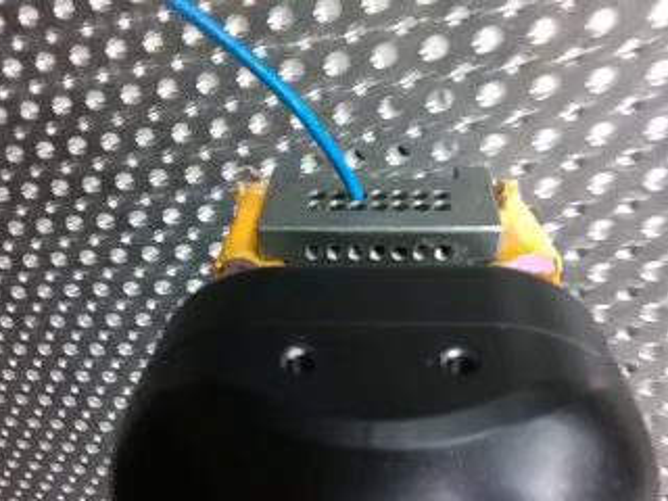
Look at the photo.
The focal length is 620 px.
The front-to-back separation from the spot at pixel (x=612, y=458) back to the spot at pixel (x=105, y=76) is 0.222 metres.
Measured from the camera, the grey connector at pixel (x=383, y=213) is 0.125 metres away.
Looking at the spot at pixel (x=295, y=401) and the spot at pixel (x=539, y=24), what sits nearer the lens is the spot at pixel (x=295, y=401).
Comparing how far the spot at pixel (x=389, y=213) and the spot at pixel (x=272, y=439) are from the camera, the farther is the spot at pixel (x=389, y=213).
